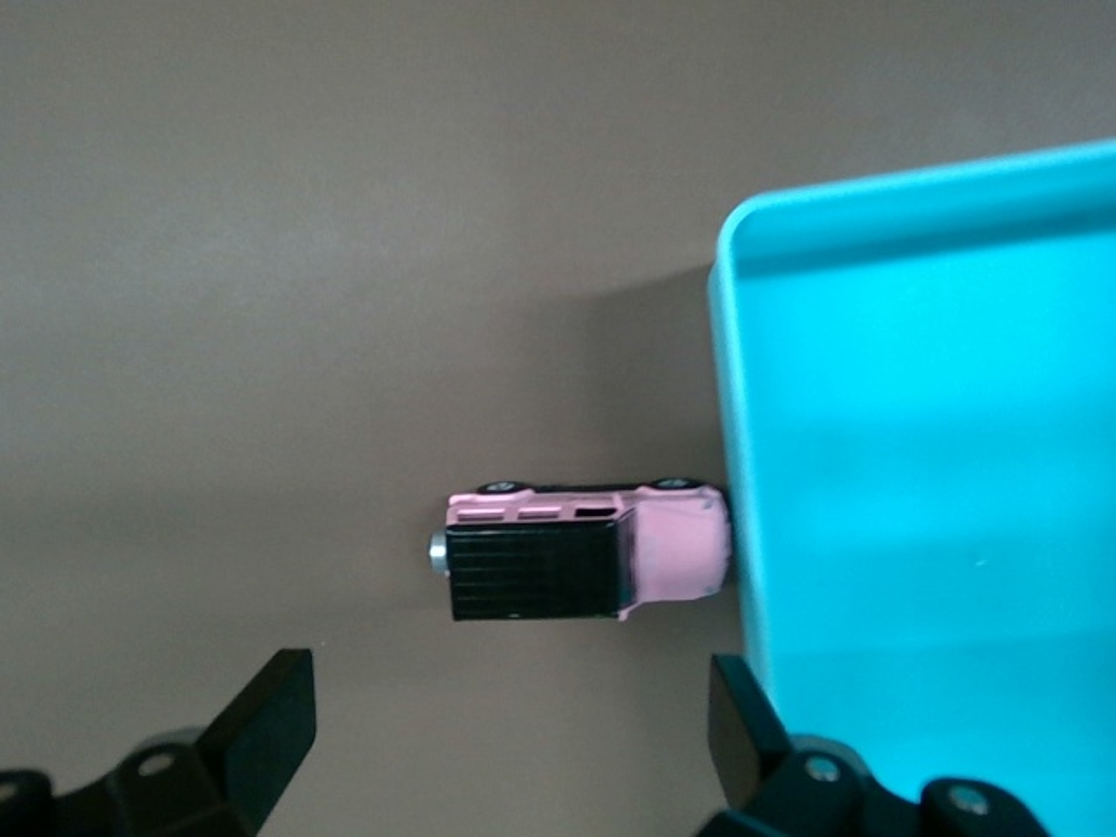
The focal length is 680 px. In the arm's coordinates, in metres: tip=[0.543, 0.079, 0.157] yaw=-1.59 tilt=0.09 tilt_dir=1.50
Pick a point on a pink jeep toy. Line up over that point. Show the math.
Pink jeep toy: pixel (520, 550)
Going straight down, the gripper lands at: (555, 541)
Gap right in the image ≈ -0.014 m
Gap up in the image ≈ -0.003 m
Image right, in the arm's axes = (cos(yaw), sin(yaw)) = (cos(-1.59), sin(-1.59)) = (-0.019, -1.000)
Image up, in the arm's axes = (-sin(yaw), cos(yaw)) = (1.000, -0.019)
Move = gap right × image right + gap up × image up = -0.014 × (-0.019, -1.000) + (-0.003) × (1.000, -0.019) = (-0.003, 0.014) m
Target = tip + move = (0.543, 0.079) + (-0.003, 0.014) = (0.540, 0.093) m
Distance to move = √((-0.003)² + 0.014²) = 0.014 m
Lined up before the move (within 0.02 m)? 0.014 < 0.02, so yes
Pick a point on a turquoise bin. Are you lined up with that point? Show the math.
Turquoise bin: pixel (916, 321)
Going straight down, the gripper lands at: (555, 541)
Gap right in the image ≈ 0.159 m
Gap up in the image ≈ 0.087 m
Image right, in the arm's axes = (cos(yaw), sin(yaw)) = (cos(-1.59), sin(-1.59)) = (-0.019, -1.000)
Image up, in the arm's axes = (-sin(yaw), cos(yaw)) = (1.000, -0.019)
Move = gap right × image right + gap up × image up = 0.159 × (-0.019, -1.000) + 0.087 × (1.000, -0.019) = (0.084, -0.161) m
Target = tip + move = (0.543, 0.079) + (0.084, -0.161) = (0.627, -0.082) m
Distance to move = √(0.084² + (-0.161)²) = 0.182 m
Lined up (within 0.02 m)? 0.182 ≥ 0.02, so no
